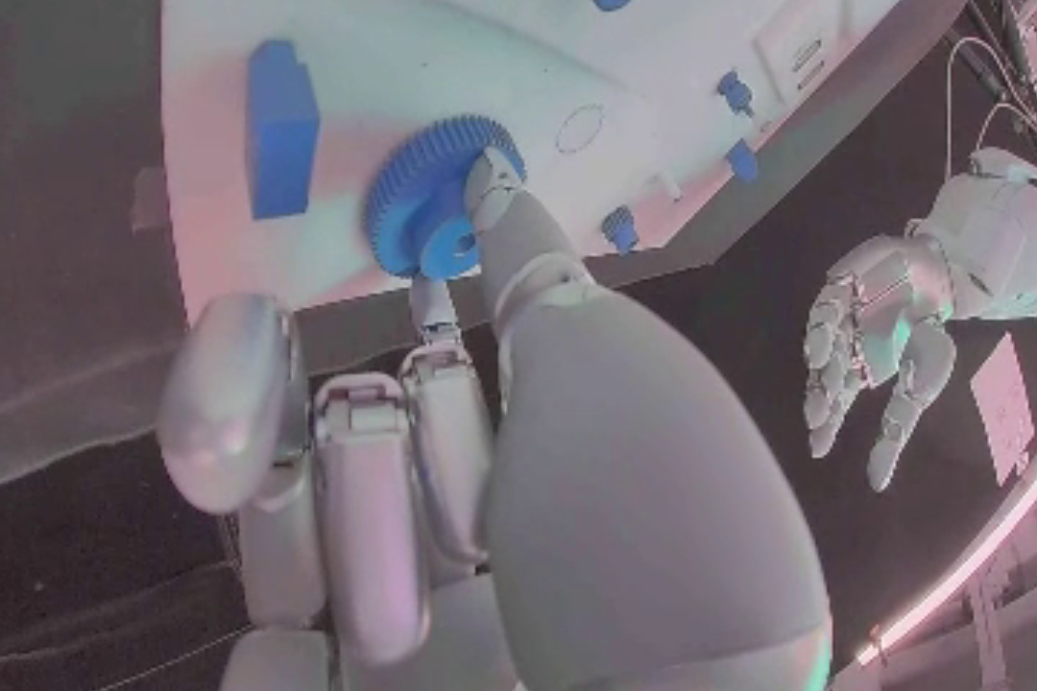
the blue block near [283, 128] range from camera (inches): 2.2
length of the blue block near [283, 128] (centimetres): 3.1
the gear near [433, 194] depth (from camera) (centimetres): 11.9
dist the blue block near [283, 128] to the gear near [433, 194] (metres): 0.064
